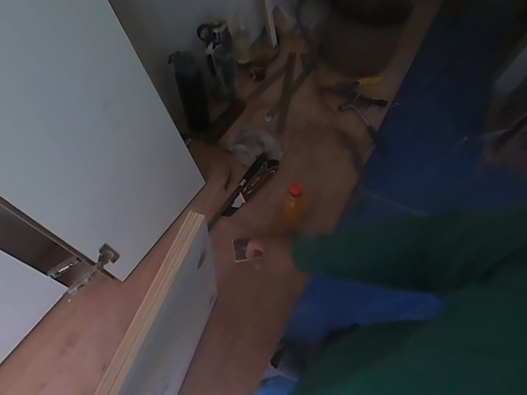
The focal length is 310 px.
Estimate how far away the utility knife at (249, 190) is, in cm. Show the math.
Edge pixels: (277, 159), (222, 215)
Real span across the line of sight: about 23.4 cm
Apparent span = sqrt((277 - 222)^2 + (215 - 159)^2) = 78 px
Distance from the camera = focal length * real span / apparent span = 310 * 23.4 / 78 = 93.0 cm
